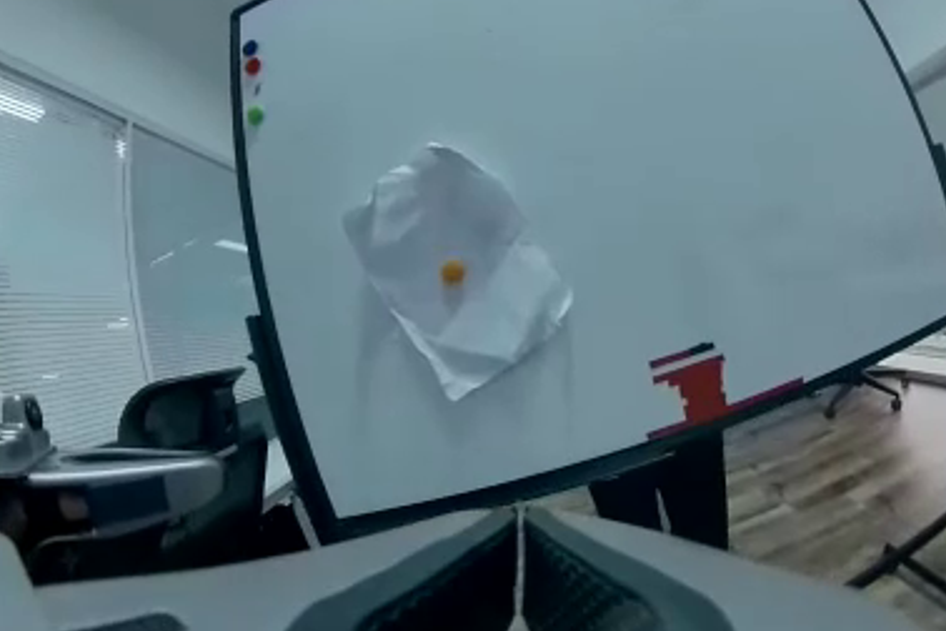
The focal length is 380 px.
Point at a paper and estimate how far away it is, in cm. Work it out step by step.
Pixel: (439, 211)
Endpoints: (395, 170), (519, 356)
Size in pixels = √((519 − 395)² + (356 − 170)²) = 224 px
True size ≈ 28.6 cm
Depth = focal length × true size ÷ size in pixels = 380 × 28.6 ÷ 224 = 48.5 cm
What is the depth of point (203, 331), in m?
1.568
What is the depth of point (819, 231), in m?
0.463
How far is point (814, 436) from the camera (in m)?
1.715
